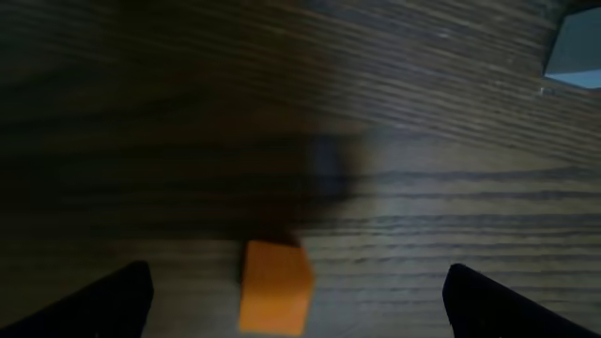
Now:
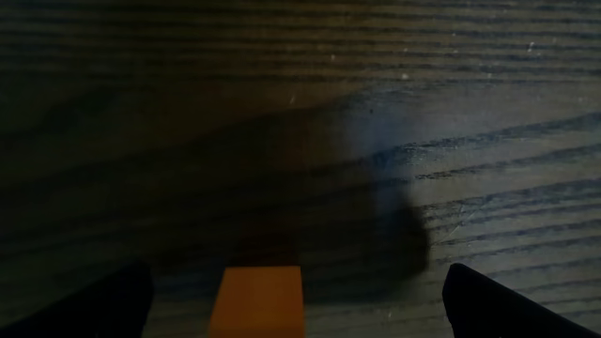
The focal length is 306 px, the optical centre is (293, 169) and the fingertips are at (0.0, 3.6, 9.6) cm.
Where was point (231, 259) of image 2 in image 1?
[254, 233]
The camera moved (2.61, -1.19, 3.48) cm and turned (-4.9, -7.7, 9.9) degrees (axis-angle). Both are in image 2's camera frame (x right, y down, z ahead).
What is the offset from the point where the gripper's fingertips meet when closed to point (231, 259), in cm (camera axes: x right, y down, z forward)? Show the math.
Same point in image 1: (254, 233)
Lens distortion: small
Without the rotation = (254, 233) rotated by (4.9, 7.7, -9.9) degrees = (305, 208)
Shift in x = 305 - 231 = 74 px
Pixels from centre = 305 - 293 = 12 px
Depth = (focal length * move right - pixels from centre * move ahead) / shift = (306 * 2.61 - 12 * 3.48) / 74 = (798.66 - 41.76) / 74 = 756.9 / 74 = 10.2 cm
Right of the camera = (x - centre x) * depth / focal length = (231 - 293) * 10.2 / 306 = -2.1 cm
Down from the camera = (y - centre y) * depth / focal length = (259 - 169) * 10.2 / 306 = 3.0 cm
From the fingertips = (right, down, depth) - fingertips = (-2.1, 3.0, 10.2) - (0.0, 3.6, 9.6) = (-2.1, -0.6, 0.6) cm
Between the fingers? maybe
